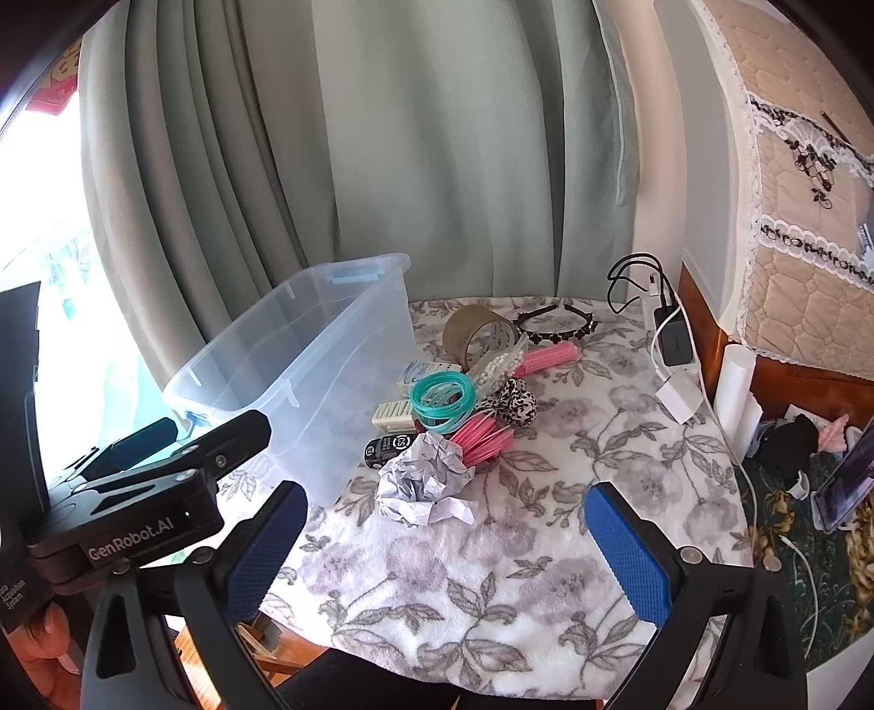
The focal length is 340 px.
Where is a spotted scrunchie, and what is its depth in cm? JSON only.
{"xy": [514, 404], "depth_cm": 34.5}
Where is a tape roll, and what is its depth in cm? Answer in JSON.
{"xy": [481, 331], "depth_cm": 42.6}
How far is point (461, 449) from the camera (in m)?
0.30
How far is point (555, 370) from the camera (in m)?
0.43
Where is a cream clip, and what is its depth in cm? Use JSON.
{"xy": [392, 415], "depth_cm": 36.2}
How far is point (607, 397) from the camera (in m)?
0.37
